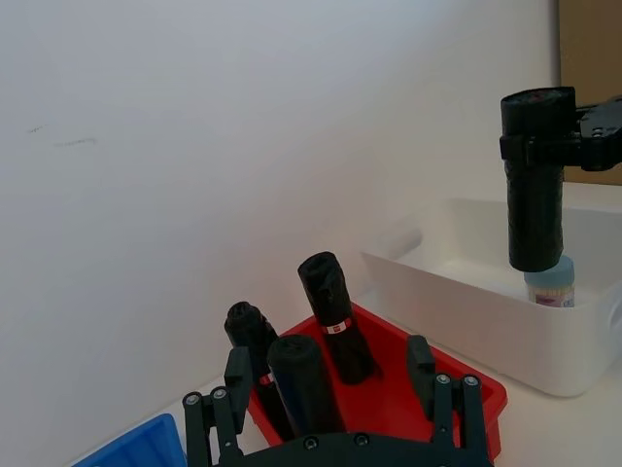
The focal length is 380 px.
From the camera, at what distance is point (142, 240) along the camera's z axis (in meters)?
0.461

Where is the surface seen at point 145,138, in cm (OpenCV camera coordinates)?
(-19.5, -10.4, 44.4)

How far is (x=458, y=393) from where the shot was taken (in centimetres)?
15.6

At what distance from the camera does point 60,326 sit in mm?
433

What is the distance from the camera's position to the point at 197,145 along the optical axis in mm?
473

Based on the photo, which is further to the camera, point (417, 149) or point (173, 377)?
point (417, 149)

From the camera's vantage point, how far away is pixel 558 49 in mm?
764

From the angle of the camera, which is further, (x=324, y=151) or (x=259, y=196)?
(x=324, y=151)

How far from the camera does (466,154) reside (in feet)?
2.293

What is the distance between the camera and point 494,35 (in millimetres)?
678

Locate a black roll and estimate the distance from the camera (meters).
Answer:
(302, 384), 0.275 meters

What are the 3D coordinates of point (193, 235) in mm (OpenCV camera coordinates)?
(-152, 10, 489)

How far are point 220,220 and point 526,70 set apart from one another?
653 mm

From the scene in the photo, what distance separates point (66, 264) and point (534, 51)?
860 millimetres

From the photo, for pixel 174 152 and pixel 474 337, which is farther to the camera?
pixel 174 152

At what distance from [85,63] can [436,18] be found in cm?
51.5

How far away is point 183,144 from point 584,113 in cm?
40.7

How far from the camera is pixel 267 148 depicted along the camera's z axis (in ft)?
1.698
